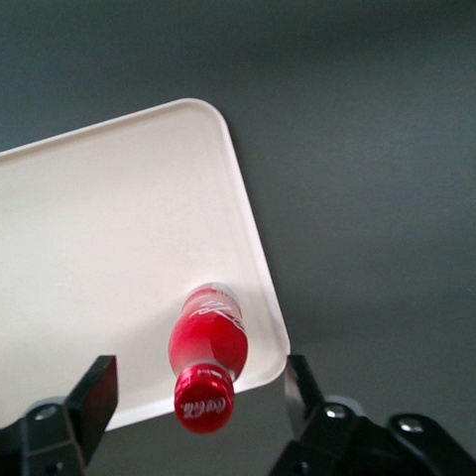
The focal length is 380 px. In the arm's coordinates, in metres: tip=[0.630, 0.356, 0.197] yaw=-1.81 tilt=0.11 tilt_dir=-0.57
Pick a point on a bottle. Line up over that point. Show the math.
Bottle: pixel (208, 339)
Where the gripper would land: (200, 329)
Gap right in the image ~ 0.005 m
Gap up in the image ~ -0.004 m
Image right, in the arm's axes = (cos(yaw), sin(yaw)) = (cos(-1.81), sin(-1.81)) = (-0.237, -0.972)
Image up, in the arm's axes = (-sin(yaw), cos(yaw)) = (0.972, -0.237)
Move = gap right * image right + gap up * image up = 0.005 * (-0.237, -0.972) + (-0.004) * (0.972, -0.237) = (-0.005, -0.004) m
Target = tip + move = (0.630, 0.356) + (-0.005, -0.004) = (0.625, 0.352) m
Length of the move = sqrt((-0.005)**2 + (-0.004)**2) = 0.006 m
Lined up before the move (within 0.02 m)? 0.006 < 0.02, so yes
